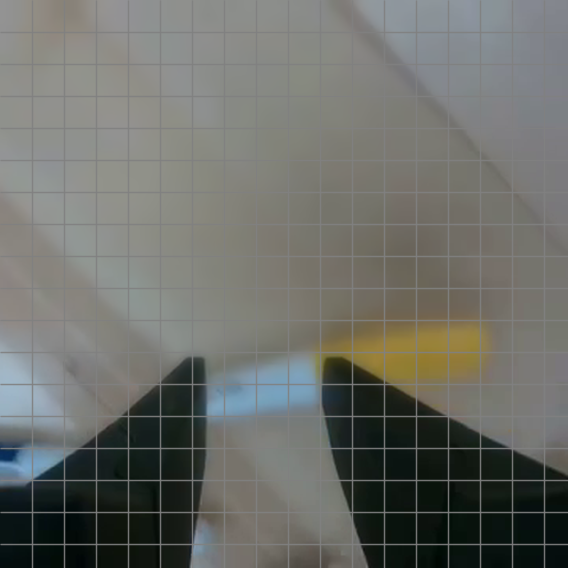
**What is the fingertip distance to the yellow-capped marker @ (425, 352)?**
1.5 in

